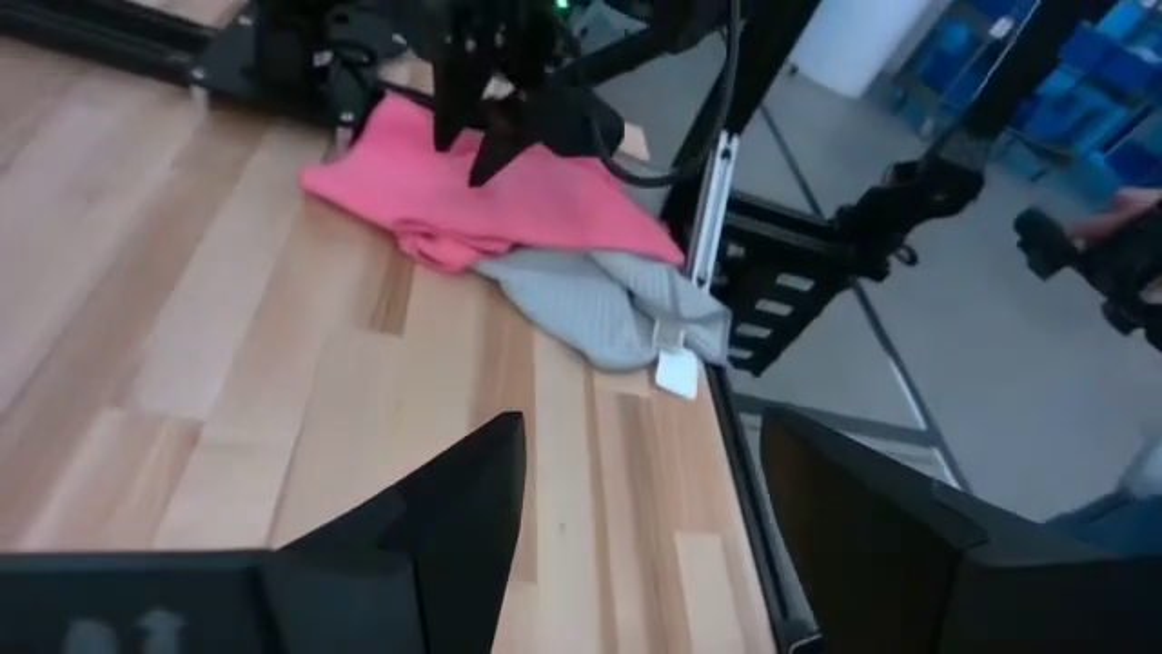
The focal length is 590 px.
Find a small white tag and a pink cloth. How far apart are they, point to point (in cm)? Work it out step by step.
Small white tag: pixel (676, 375), depth ≈ 44.9 cm
Pink cloth: pixel (554, 202), depth ≈ 47.6 cm
Difference across the image ≈ 16.7 cm
Depth difference = 47.6 - 44.9 = 2.7 cm
Straight-line distance = √(difference across the image² + depth difference²) = √(16.7² + 2.7²) = 16.9 cm
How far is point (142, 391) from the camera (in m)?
0.298
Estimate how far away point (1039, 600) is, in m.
0.048
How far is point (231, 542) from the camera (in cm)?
26.7
